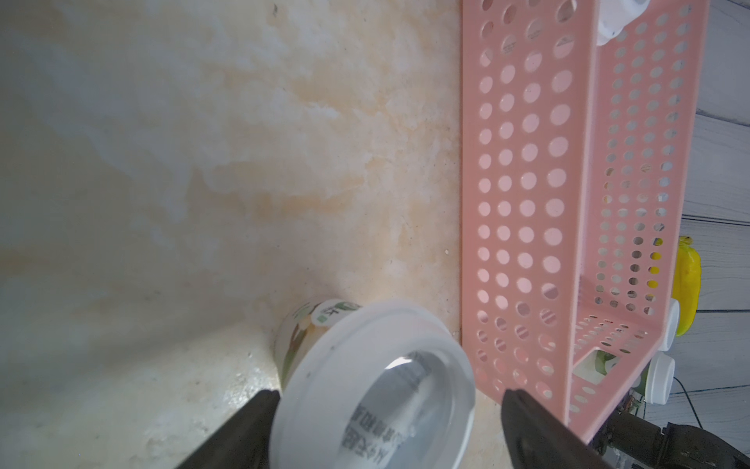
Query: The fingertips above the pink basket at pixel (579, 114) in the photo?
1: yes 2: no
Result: 2
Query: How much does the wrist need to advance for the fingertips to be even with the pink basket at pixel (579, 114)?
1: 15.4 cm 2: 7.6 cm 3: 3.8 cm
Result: 2
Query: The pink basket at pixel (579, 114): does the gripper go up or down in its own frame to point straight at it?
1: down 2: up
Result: 2
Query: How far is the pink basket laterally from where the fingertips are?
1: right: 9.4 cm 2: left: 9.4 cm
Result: 1
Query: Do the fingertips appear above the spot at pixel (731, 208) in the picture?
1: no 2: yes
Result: 1
